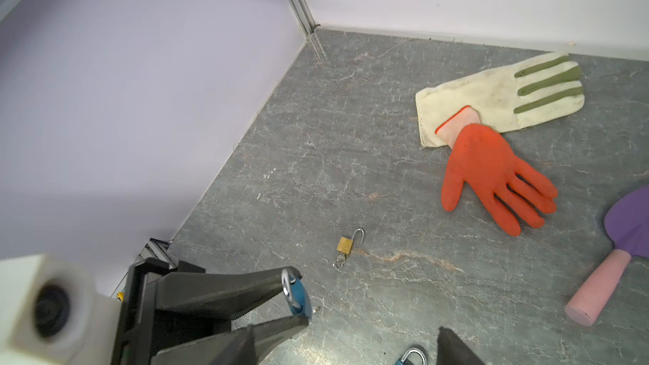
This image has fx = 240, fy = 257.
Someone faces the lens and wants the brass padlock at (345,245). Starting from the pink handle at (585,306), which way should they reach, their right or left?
right
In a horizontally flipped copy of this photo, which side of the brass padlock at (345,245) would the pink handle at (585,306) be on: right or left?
left
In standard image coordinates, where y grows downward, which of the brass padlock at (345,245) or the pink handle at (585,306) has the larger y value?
the pink handle
